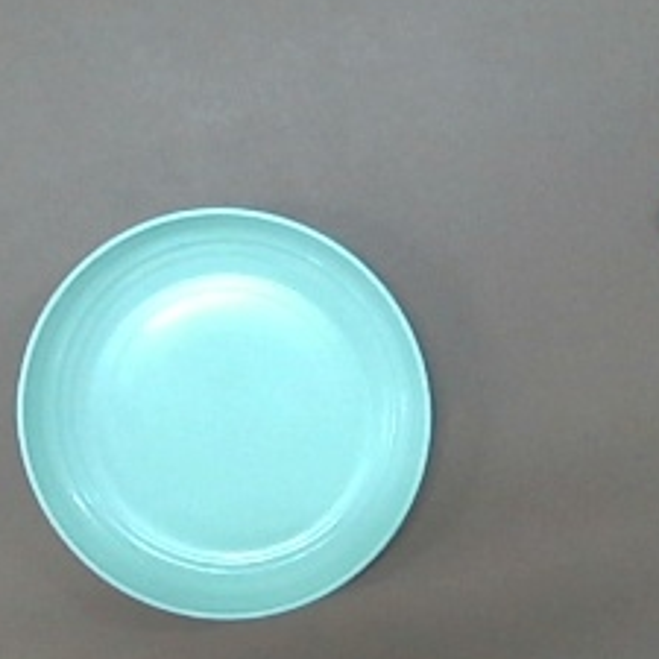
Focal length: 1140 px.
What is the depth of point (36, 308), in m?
0.561
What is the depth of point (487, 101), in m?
0.538
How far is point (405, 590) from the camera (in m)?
0.574
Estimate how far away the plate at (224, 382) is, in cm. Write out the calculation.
Physical size ≈ 19.7 cm
Edge pixels: (224, 209), (224, 619)
Size in pixels = 619 − 209 = 410 px
Distance = focal length × physical size ÷ size in pixels = 1140 × 19.7 ÷ 410 = 54.8 cm
